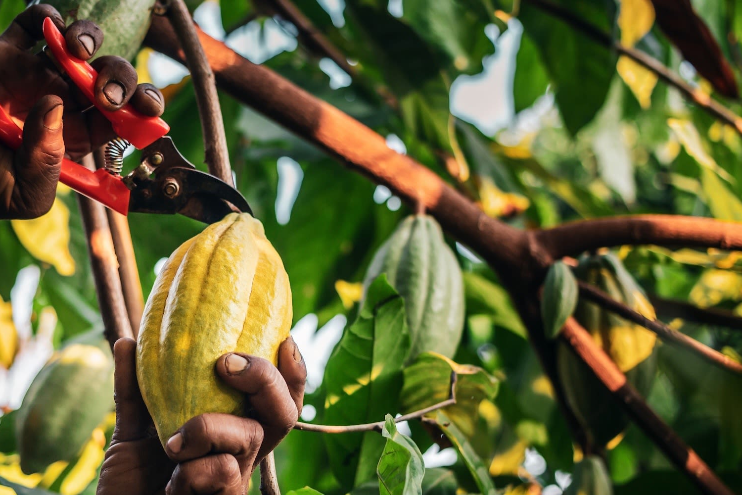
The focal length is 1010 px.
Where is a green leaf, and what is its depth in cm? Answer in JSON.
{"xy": [365, 381], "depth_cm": 85.9}
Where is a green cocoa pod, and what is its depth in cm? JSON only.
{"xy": [614, 343], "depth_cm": 103.9}
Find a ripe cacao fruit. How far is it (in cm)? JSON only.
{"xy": [210, 320], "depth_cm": 60.9}
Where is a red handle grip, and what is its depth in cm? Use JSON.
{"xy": [70, 170], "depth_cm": 71.5}
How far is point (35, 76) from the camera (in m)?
0.740
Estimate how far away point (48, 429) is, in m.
0.944
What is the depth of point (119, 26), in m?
0.778
